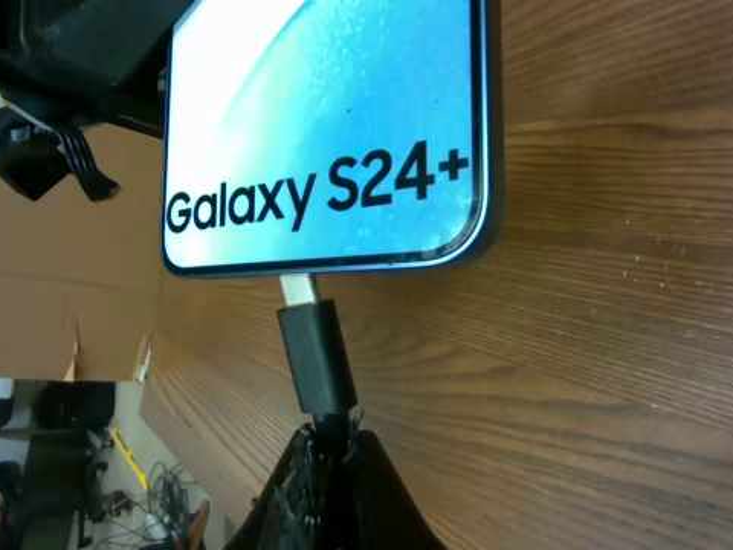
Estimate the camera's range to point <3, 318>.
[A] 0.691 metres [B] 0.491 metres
[A]
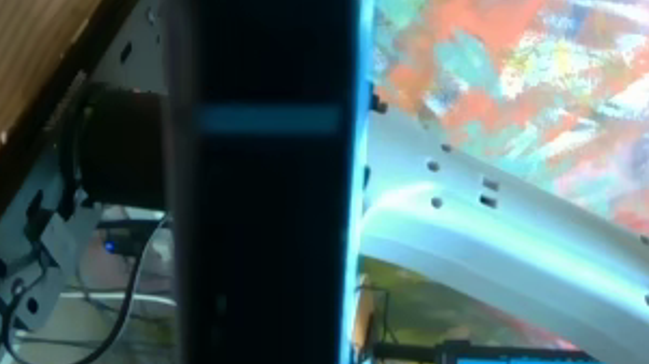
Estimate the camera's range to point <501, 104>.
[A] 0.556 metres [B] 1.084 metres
[B]
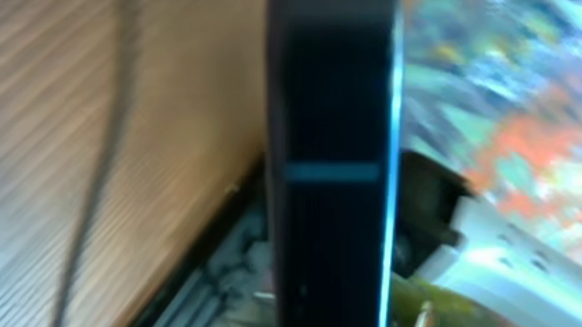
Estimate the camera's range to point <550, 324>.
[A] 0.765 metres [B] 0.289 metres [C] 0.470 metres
[B]
